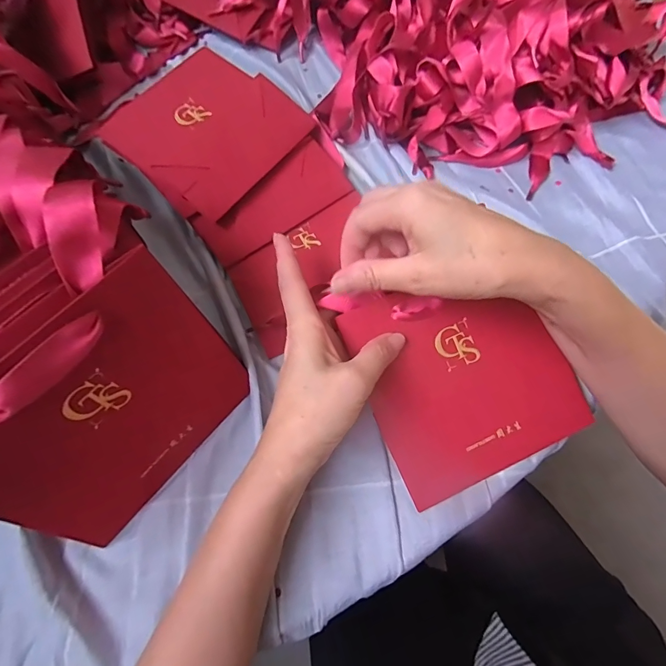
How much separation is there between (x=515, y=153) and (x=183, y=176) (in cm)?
31.1

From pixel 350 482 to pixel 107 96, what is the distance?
1.584 feet

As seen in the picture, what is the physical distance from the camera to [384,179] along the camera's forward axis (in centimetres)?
38.0

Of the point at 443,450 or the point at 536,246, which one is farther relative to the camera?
the point at 443,450

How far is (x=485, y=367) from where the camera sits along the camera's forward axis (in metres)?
0.28

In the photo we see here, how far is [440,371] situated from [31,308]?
0.24 metres

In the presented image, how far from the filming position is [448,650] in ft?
1.56

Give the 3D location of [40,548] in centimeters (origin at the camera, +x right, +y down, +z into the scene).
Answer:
(-18.0, 13.2, 24.3)

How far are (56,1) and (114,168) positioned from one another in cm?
19.2

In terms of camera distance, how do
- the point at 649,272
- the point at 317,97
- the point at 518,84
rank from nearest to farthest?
the point at 649,272, the point at 518,84, the point at 317,97

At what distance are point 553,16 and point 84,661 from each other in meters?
0.58

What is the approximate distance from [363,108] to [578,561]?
1.975 feet

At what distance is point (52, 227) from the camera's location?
17.0cm

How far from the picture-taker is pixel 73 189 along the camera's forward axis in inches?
6.99

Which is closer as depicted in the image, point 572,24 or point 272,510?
point 272,510

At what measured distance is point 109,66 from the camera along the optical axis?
450 mm

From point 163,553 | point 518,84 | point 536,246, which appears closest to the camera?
point 536,246

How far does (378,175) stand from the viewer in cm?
38.4

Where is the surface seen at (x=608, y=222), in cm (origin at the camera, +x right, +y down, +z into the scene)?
(24.8, -10.0, 35.7)

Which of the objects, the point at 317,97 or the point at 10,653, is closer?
the point at 10,653

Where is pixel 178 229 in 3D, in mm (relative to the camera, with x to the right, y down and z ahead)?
(-138, -93, 355)

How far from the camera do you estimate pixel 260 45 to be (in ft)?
1.56

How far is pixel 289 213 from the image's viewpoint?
36.1cm
